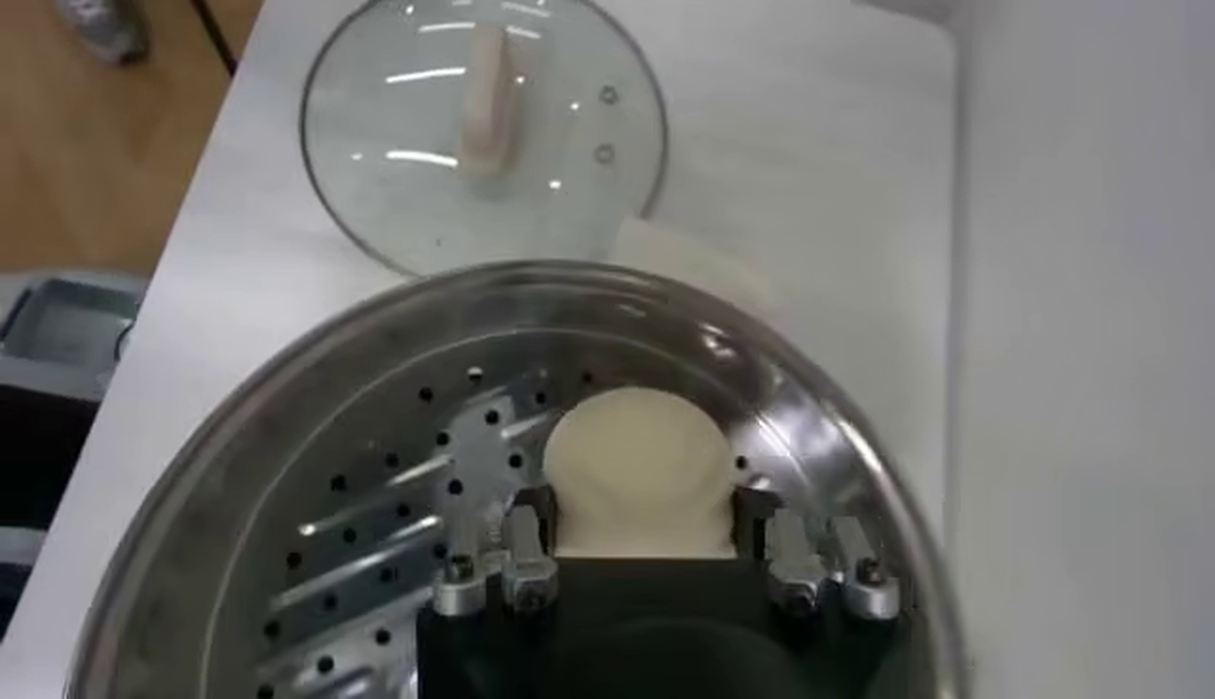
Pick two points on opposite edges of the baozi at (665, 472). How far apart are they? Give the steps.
True span ~ 6.8 cm
Endpoints: (545, 472), (735, 472)
Span in the image = 735 - 545 = 190 px
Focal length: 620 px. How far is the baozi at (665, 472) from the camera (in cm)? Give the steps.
Distance from the camera = focal length * true span / span in the image = 620 * 6.8 / 190 = 22.2 cm
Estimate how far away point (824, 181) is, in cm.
51.9
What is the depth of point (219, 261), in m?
0.44
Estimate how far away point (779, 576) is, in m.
0.15
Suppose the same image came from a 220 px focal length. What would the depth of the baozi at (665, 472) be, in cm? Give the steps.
Distance from the camera = focal length * true span / span in the image = 220 * 6.8 / 190 = 7.9 cm
